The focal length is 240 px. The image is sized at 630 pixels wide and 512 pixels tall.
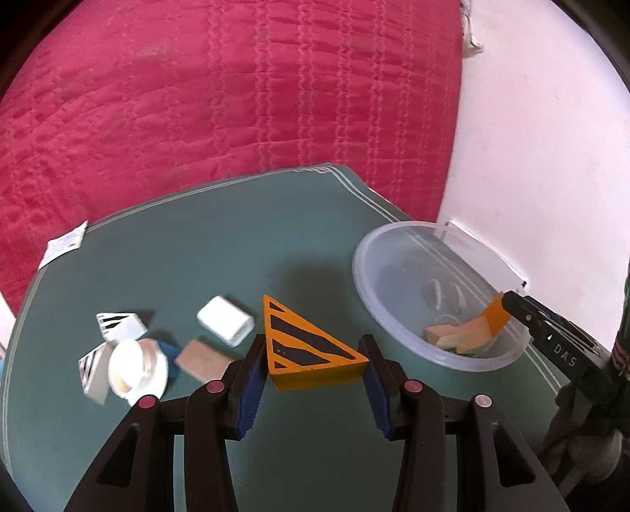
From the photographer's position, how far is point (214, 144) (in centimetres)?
44.3

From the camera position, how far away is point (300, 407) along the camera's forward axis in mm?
170

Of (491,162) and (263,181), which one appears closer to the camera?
(263,181)

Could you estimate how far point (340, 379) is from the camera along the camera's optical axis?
0.10m

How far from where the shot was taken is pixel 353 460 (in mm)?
139

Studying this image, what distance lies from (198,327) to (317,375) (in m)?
0.17

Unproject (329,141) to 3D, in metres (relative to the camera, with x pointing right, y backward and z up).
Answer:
(0.031, -0.543, 0.340)

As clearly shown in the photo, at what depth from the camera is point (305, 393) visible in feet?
0.59

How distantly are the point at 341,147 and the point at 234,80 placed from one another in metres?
0.32

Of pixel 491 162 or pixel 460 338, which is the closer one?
pixel 460 338

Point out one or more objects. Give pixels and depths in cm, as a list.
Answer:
- orange triangular block (307, 347): 10.1 cm

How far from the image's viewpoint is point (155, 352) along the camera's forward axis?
0.17 meters

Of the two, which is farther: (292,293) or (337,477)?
(292,293)

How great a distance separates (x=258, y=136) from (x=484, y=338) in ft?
1.82

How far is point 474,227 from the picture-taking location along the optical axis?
2.500 feet

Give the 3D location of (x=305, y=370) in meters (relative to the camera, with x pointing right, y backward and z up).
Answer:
(-0.005, -0.094, -0.038)

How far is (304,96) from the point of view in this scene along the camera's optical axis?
445 millimetres

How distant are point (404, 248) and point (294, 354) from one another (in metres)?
0.26
